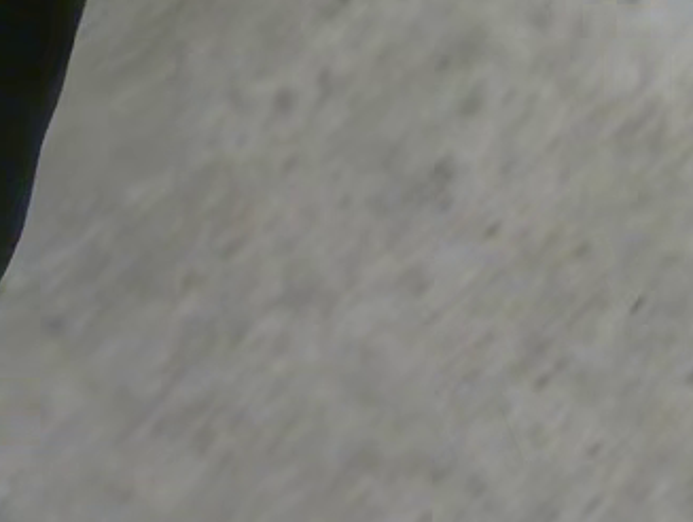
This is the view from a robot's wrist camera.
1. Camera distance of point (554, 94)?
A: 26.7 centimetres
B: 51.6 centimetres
B
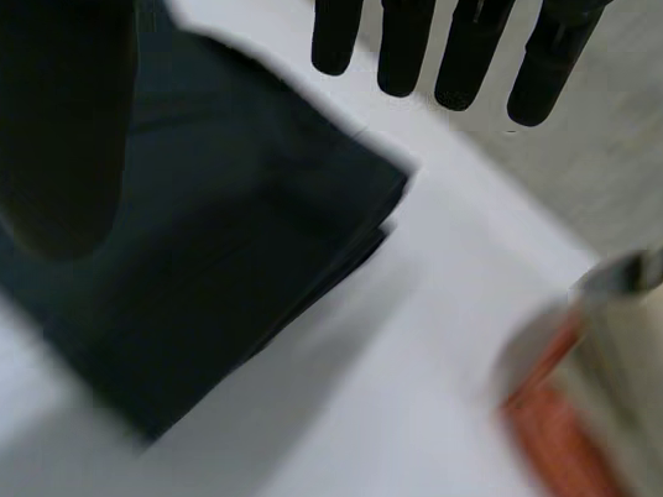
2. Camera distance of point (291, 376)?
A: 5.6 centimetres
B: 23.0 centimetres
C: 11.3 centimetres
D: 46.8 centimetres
B
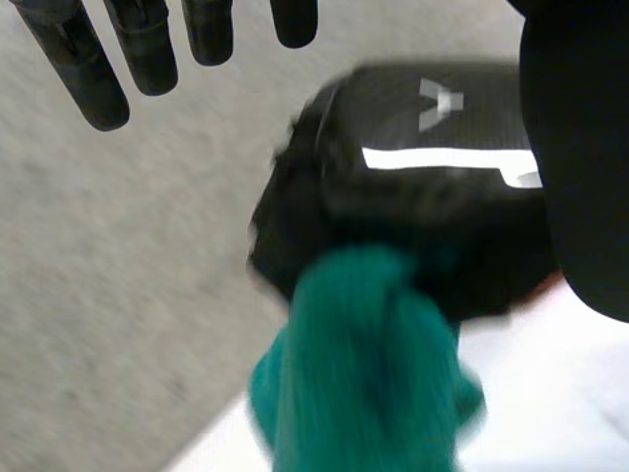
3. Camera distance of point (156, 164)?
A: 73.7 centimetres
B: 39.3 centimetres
A
